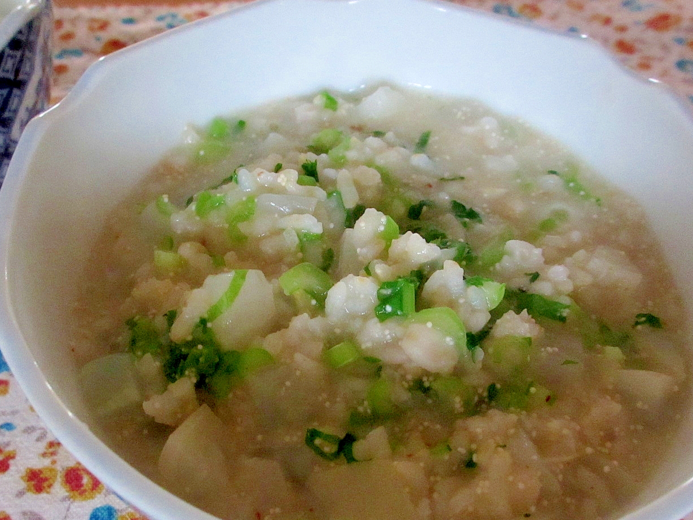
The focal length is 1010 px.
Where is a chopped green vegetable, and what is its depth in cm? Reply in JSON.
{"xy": [444, 324], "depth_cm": 17.3}
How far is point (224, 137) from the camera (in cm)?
23.1
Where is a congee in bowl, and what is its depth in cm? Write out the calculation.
Position in the image: (386, 327)
Opposite edges: (84, 291), (684, 368)
Apparent size = √((684 − 84)² + (368 − 291)²) = 605 px
Physical size ≈ 10.8 cm
Depth = focal length × physical size ÷ apparent size = 1010 × 10.8 ÷ 605 = 18.0 cm
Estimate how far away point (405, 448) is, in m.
0.168
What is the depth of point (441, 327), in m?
0.173
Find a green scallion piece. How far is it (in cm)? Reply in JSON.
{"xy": [305, 282], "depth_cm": 18.3}
